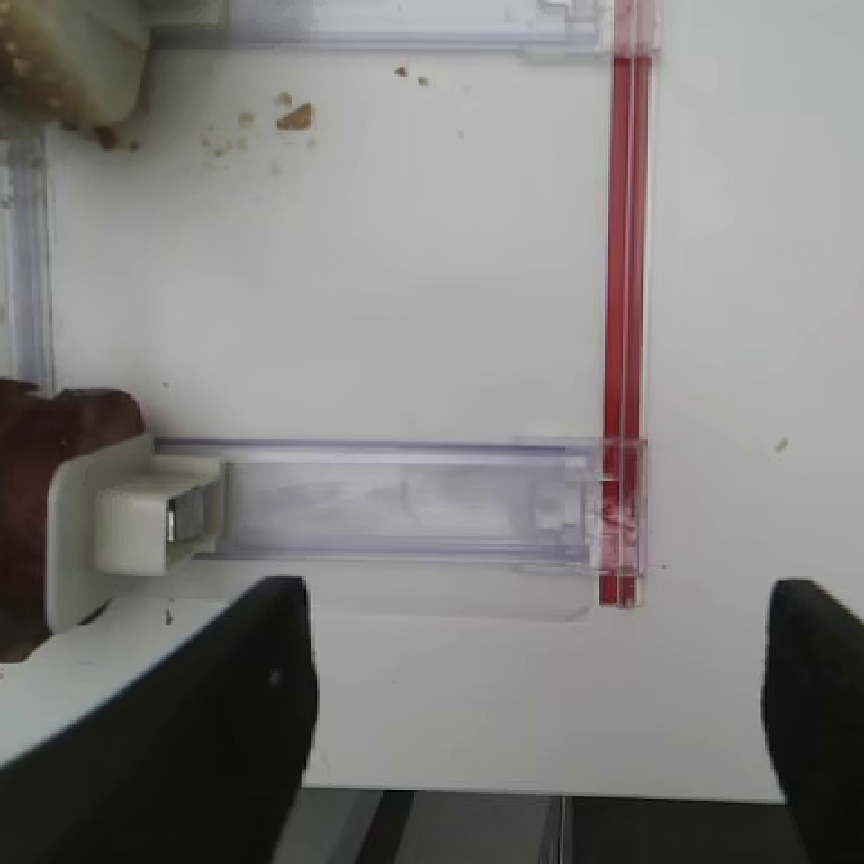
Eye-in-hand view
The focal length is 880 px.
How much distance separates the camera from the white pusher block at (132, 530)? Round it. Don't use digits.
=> twenty-one centimetres
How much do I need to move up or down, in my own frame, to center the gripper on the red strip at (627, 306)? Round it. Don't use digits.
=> one centimetre up
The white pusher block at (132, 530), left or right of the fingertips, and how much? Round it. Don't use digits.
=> ten centimetres left
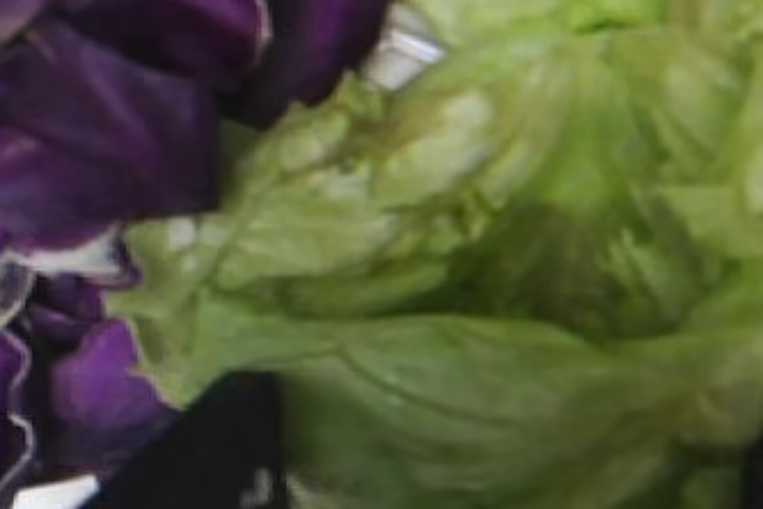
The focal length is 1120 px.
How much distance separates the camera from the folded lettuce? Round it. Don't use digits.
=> thirteen centimetres
